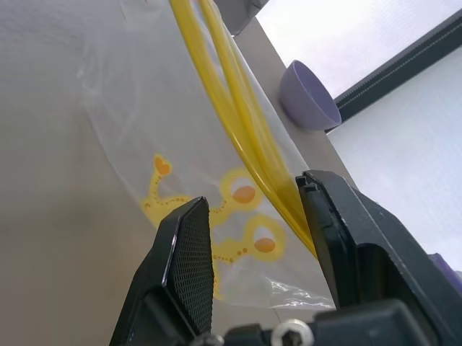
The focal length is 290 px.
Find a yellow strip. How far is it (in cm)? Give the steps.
Pixel: (241, 115)
Opposite edges: (228, 134), (264, 117)
Apparent span = √((264 - 228)² + (134 - 117)²) = 40 px
Real span ≈ 1.3 cm
Depth = focal length × real span / apparent span = 290 × 1.3 / 40 = 9.4 cm
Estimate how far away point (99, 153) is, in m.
0.179
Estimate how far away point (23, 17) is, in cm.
21.1
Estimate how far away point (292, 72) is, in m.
0.442
